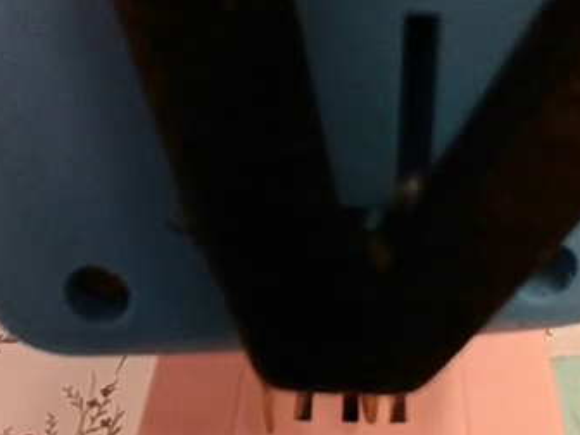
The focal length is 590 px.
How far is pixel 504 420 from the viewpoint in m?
0.069

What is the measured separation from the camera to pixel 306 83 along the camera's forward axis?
0.033 metres

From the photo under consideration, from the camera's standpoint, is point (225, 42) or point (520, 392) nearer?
point (225, 42)

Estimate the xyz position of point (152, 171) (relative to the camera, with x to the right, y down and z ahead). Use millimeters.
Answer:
(-10, -3, 43)

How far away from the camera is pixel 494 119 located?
0.037 m

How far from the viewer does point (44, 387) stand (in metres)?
0.191

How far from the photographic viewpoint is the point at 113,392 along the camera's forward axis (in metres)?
0.188

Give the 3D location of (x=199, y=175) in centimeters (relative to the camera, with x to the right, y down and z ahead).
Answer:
(-0.5, -0.3, 3.5)

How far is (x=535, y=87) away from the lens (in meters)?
0.034

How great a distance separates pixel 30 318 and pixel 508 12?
46 millimetres

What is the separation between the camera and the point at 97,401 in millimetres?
186

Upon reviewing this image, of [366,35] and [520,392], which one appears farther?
[520,392]

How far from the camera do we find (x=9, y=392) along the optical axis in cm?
19.0

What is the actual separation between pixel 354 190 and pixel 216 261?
0.036 feet

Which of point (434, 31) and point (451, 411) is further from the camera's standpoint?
point (451, 411)

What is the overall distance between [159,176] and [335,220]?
0.046 feet

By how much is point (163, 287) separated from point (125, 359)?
0.543 ft

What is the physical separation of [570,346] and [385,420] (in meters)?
0.146

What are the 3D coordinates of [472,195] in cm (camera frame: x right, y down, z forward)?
(1.2, -0.1, 3.7)

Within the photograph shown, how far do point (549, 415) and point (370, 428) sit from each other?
0.024 m

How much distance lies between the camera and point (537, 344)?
7.7 cm
